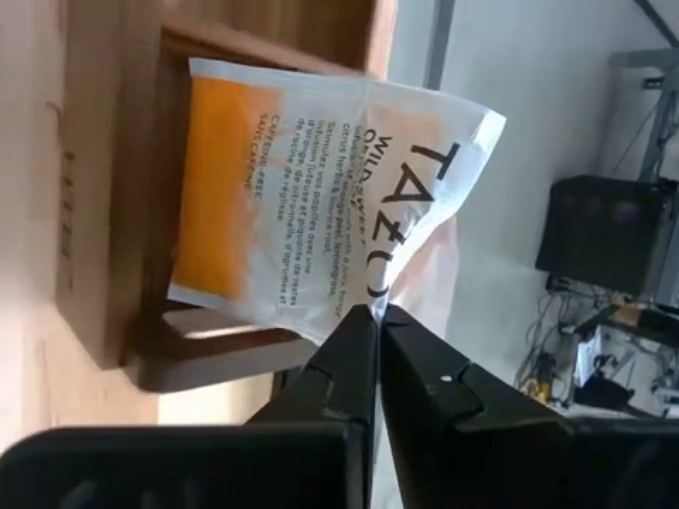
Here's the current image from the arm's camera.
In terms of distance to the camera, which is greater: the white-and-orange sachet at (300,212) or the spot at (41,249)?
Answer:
The spot at (41,249)
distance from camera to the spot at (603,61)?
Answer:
~229.0 cm
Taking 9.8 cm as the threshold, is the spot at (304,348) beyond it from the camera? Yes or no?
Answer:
Yes
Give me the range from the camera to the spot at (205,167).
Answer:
~11.4 cm
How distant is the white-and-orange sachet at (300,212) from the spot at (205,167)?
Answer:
~2.7 cm
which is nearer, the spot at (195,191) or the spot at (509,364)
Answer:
The spot at (195,191)
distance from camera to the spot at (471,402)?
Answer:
~6.3 cm
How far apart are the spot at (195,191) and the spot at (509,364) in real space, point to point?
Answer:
~253.4 cm
